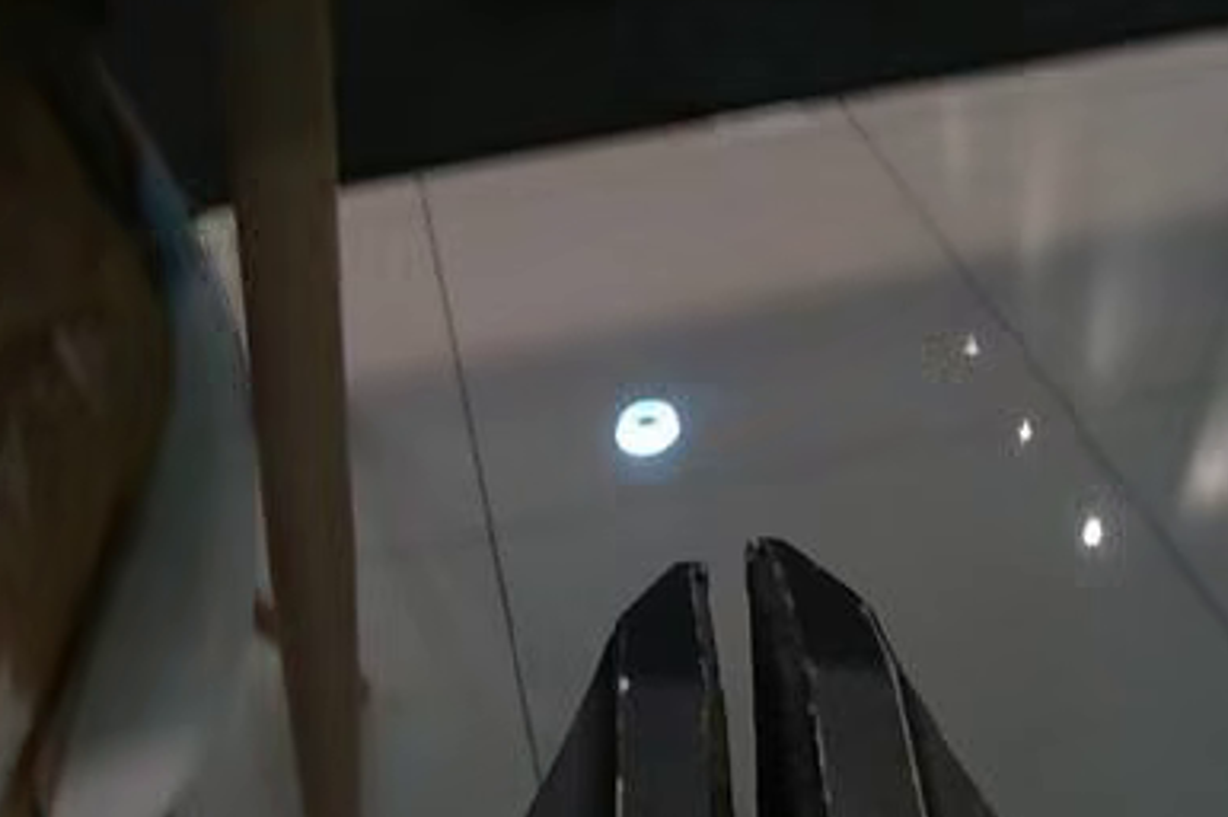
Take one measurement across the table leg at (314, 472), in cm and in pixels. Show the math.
True span ≈ 4.3 cm
Edge pixels: (263, 475), (349, 471)
Span in pixels = √((349 - 263)² + (475 - 471)²) = 86 px
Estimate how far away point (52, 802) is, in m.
0.494
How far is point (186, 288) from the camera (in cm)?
69.4
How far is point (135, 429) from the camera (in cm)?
59.8
